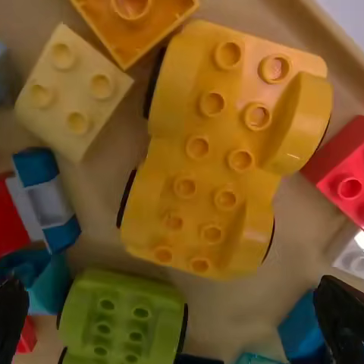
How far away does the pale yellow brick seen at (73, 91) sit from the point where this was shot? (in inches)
~4.2 in

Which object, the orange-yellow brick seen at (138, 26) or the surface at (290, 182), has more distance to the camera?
The surface at (290, 182)

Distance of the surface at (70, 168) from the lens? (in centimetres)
~13.7 cm

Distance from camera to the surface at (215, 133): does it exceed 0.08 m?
Yes

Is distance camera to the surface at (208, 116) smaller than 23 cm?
Yes

